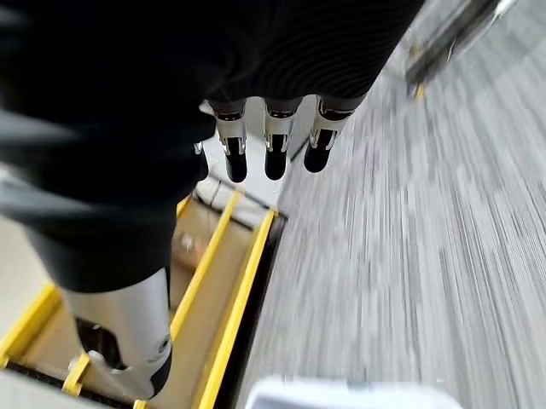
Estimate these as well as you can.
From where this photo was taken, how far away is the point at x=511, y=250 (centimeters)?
56.4 cm.
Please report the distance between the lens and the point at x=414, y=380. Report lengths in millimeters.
620 mm.
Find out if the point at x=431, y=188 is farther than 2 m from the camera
No.
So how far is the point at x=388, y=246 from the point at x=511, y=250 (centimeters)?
36.9 cm.
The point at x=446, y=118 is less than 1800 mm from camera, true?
Yes.
